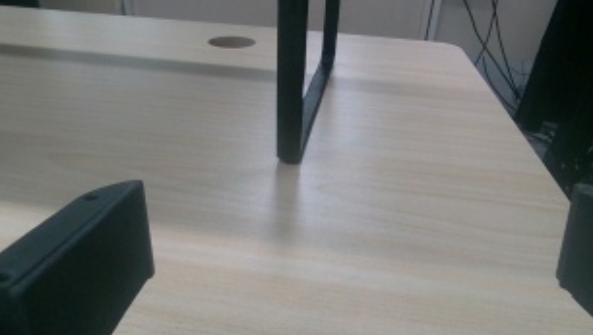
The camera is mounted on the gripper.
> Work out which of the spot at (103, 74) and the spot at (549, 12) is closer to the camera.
The spot at (103, 74)
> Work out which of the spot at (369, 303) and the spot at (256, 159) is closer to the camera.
The spot at (369, 303)
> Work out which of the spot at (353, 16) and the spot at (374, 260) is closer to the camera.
The spot at (374, 260)
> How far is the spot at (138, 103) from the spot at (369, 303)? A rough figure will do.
231 mm
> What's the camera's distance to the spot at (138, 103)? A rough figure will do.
311 mm
